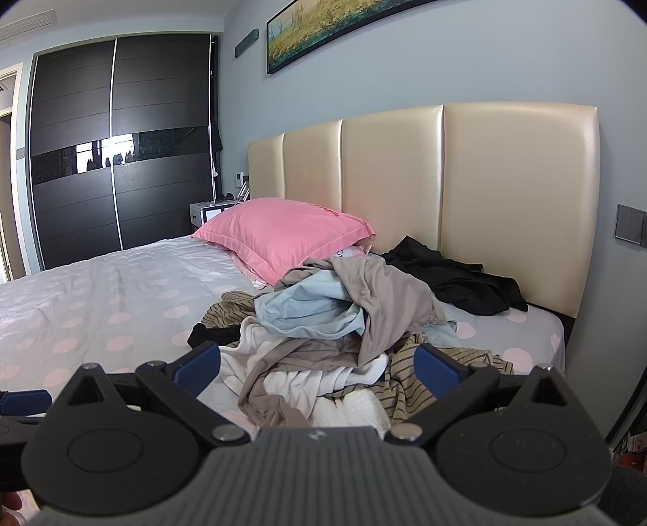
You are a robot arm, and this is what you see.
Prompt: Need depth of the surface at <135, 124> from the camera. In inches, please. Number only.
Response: 77.8

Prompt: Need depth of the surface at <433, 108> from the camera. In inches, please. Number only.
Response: 30.7

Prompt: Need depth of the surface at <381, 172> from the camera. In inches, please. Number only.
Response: 39.5

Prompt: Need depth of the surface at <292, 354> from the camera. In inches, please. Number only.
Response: 16.5

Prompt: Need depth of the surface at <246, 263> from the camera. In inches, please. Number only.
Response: 39.5

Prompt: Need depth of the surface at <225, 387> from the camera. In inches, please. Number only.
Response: 18.1

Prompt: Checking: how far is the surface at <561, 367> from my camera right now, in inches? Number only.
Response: 21.2

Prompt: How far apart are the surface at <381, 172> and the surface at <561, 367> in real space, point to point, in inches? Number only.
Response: 32.9

